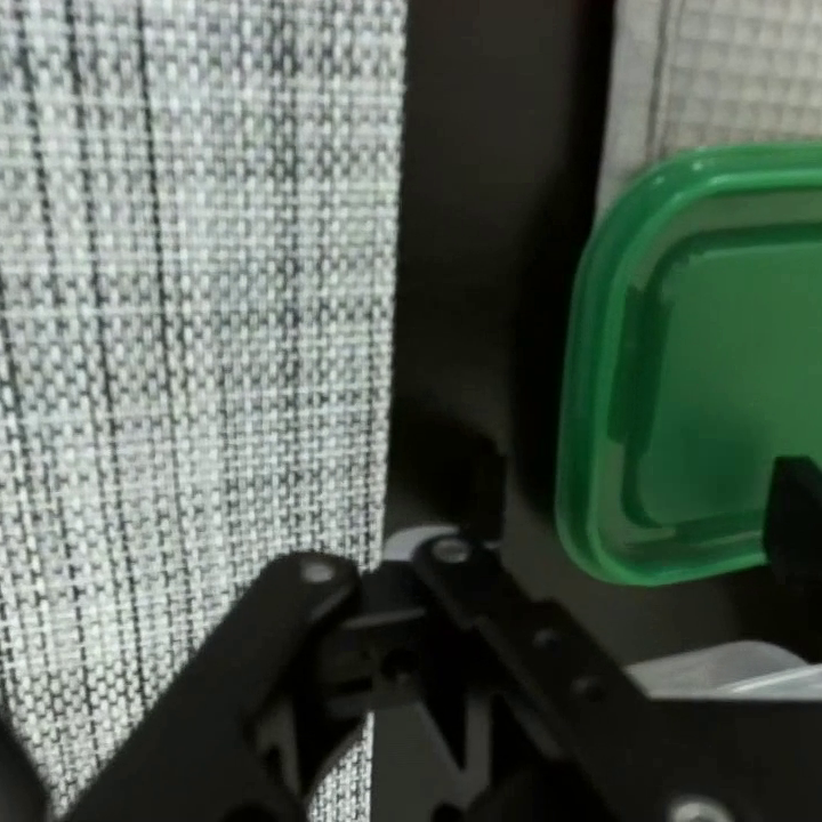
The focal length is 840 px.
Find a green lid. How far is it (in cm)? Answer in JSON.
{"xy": [781, 258], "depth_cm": 15.1}
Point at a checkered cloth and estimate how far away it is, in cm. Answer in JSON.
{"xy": [75, 180], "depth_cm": 11.5}
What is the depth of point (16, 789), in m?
0.14
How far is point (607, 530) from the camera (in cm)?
16.3
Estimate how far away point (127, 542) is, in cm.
13.9
